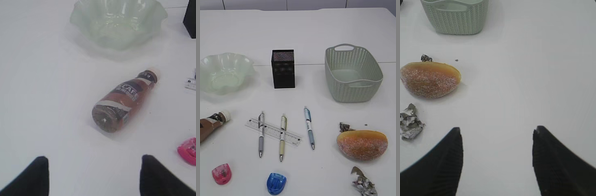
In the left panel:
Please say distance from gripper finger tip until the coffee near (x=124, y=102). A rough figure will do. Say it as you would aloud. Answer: Twenty-seven centimetres.
